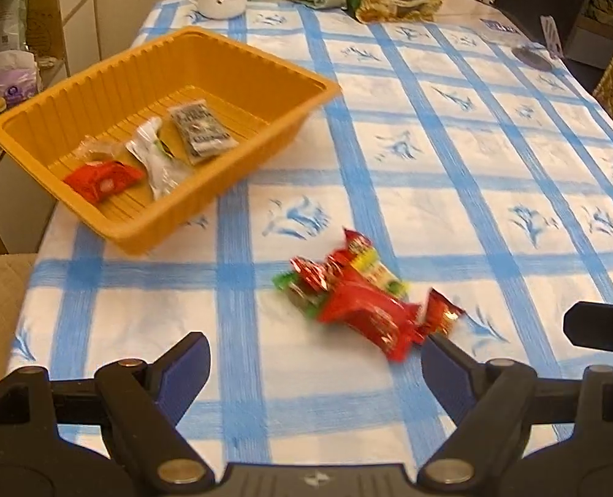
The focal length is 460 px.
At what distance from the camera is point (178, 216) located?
345 millimetres

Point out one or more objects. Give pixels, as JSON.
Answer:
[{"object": "orange tray", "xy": [266, 129]}]

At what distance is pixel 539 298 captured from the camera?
37.0 centimetres

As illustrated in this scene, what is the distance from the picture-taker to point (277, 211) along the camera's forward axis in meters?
0.394

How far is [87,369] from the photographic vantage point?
0.280 metres

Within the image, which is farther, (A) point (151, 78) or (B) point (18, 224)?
(B) point (18, 224)

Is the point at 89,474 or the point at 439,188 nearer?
the point at 89,474

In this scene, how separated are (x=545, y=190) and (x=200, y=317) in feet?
1.324

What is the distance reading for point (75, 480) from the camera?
5.4cm

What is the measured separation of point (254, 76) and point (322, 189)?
0.154 meters

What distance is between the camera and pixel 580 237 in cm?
43.3

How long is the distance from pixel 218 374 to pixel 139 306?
0.079 meters

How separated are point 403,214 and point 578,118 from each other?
0.442m

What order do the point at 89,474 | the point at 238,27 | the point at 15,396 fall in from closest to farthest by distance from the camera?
the point at 89,474 → the point at 15,396 → the point at 238,27

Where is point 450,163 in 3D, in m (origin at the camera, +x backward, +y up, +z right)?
(-0.478, 0.092, 0.158)

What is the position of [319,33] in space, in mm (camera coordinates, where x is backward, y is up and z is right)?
(-652, 331, 18)

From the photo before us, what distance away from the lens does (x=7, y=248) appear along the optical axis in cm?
90.1

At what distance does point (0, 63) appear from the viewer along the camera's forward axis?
88.6 centimetres
